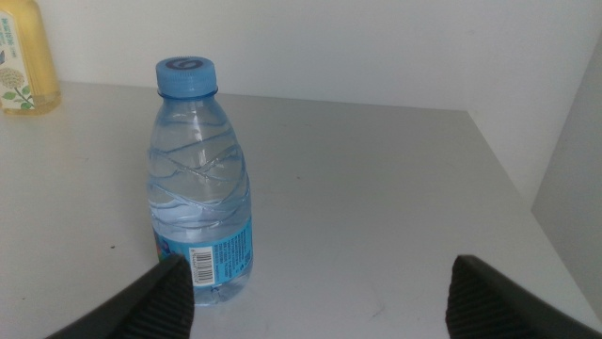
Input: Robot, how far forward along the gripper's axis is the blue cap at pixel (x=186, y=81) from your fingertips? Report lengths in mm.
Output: 116 mm
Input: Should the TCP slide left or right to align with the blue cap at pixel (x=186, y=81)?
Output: left
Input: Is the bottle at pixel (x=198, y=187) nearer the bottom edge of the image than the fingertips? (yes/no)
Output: no
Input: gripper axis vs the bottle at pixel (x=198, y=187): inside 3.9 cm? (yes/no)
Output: no
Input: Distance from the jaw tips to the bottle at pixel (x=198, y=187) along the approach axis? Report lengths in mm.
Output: 124 mm
